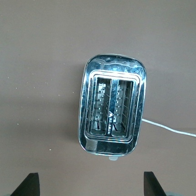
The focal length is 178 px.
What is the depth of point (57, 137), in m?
0.62
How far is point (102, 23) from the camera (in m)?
0.57
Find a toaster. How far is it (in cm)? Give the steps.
Position in the image: (112, 110)
Opposite edges: (105, 155), (117, 55)
Apparent size = sqrt((117 - 105)^2 + (155 - 55)^2) = 101 px
Actual size: about 24.5 cm
Depth = focal length * actual size / apparent size = 178 * 24.5 / 101 = 43.2 cm
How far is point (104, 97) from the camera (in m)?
0.47
